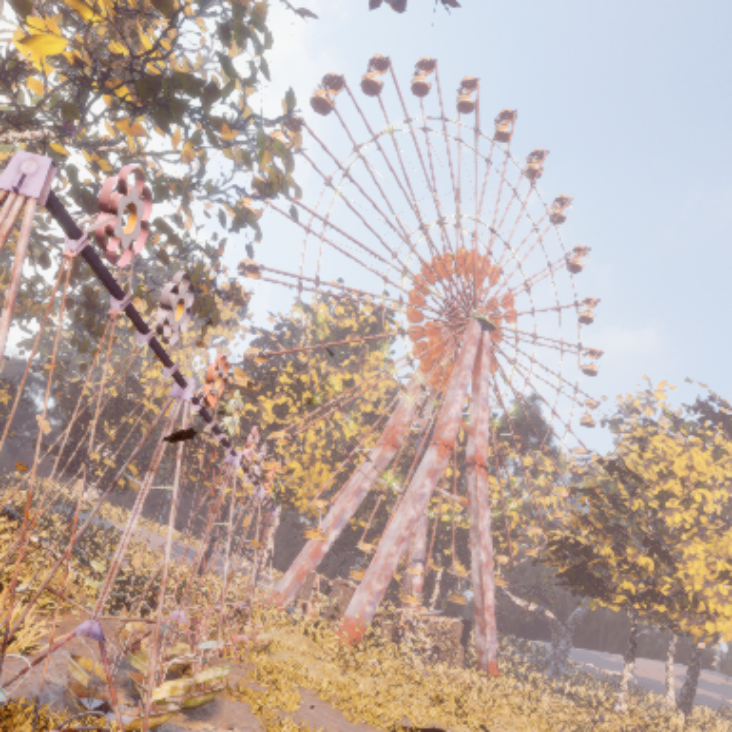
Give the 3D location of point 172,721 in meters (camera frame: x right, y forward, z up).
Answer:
(-4.43, 13.06, -8.15)

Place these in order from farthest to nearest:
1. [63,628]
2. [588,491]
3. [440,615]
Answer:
[440,615], [588,491], [63,628]

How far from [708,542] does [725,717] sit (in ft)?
153

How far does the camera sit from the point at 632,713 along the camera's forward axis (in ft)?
123

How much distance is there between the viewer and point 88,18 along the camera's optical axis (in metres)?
17.0

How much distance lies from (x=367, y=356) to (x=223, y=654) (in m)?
59.4

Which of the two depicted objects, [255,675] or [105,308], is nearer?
[255,675]

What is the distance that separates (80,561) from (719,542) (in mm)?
41891

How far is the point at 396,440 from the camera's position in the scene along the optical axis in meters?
49.2

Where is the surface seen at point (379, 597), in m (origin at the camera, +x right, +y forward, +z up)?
(0.79, 37.49, -14.88)

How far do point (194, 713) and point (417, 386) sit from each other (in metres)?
38.8

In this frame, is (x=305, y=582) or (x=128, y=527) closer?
(x=128, y=527)

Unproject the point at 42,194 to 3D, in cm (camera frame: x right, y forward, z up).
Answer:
(-294, 556, 152)

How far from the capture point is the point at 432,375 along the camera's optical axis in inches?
1889

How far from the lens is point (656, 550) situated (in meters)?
36.0

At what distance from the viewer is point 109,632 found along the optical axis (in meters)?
19.5

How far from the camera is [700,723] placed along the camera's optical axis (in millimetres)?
46221

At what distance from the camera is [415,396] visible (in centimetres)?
4649

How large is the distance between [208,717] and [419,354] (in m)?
38.4

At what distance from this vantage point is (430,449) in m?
44.5

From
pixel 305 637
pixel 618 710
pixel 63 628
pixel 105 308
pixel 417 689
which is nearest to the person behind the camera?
pixel 63 628

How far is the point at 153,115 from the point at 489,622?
1592 inches

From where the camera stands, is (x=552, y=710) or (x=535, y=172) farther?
(x=535, y=172)
